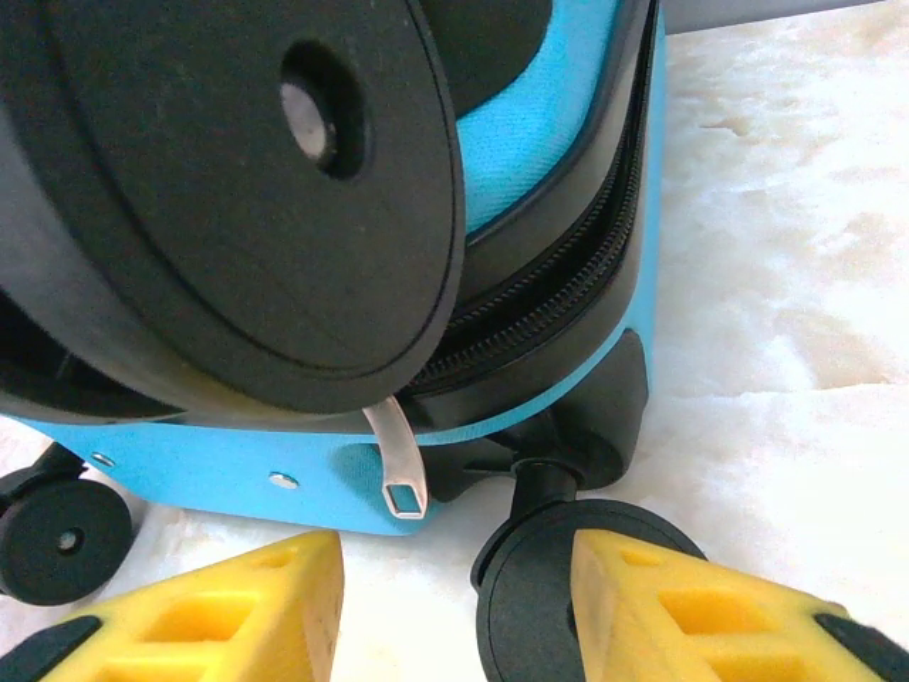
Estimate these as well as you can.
(1) Along the line the hand is pointing, how far ahead of the fingertips does the black caster wheel at (521, 569) lie in millimeters? Digits only.
Solution: 26
(2) left or right for the black caster wheel at (521, 569)
Solution: right
(3) Say whether I should move up or down, in my camera's view, to point at the black caster wheel at (521, 569).
Solution: down
